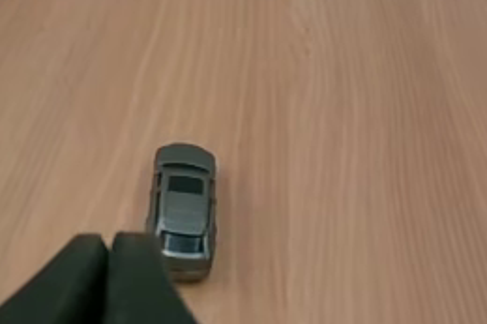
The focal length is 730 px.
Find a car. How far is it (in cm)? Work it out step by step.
Position in the image: (180, 221)
Endpoints: (148, 211), (214, 211)
Span in the image = 214 - 148 = 66 px
Actual span: about 2.5 cm
Distance from the camera = focal length * actual span / span in the image = 730 * 2.5 / 66 = 27.7 cm
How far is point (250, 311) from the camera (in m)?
0.261
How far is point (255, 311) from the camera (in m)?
0.261
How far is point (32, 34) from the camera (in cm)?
39.9
